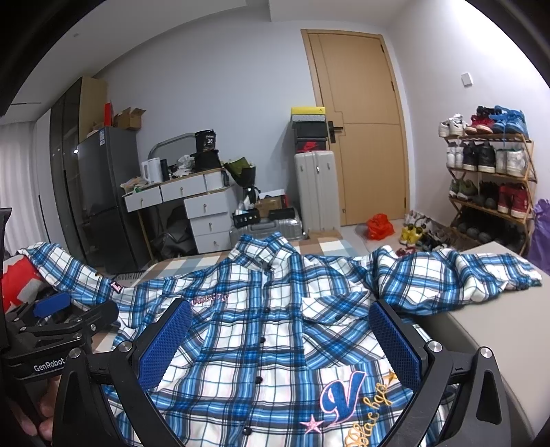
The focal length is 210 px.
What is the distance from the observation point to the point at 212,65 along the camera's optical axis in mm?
1439

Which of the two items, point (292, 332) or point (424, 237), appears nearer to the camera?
point (292, 332)

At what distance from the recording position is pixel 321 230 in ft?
5.086

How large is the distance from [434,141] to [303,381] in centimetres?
201.0

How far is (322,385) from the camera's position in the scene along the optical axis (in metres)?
0.207

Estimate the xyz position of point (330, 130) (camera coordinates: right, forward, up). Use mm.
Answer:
(440, 1715, 994)

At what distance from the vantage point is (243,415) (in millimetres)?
171

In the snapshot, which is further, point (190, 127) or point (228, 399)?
point (190, 127)

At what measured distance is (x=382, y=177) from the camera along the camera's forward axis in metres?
1.864

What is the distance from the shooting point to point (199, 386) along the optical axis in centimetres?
21.4

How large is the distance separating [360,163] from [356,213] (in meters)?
0.500

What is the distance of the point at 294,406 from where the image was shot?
0.604 ft

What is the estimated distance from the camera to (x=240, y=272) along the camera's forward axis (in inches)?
19.27

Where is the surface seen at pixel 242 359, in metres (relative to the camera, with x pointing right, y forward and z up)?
(-0.056, 0.261, -0.170)

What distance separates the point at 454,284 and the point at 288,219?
3.723 feet

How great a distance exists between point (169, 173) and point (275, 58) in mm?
1441

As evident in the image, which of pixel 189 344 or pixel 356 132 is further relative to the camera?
pixel 356 132
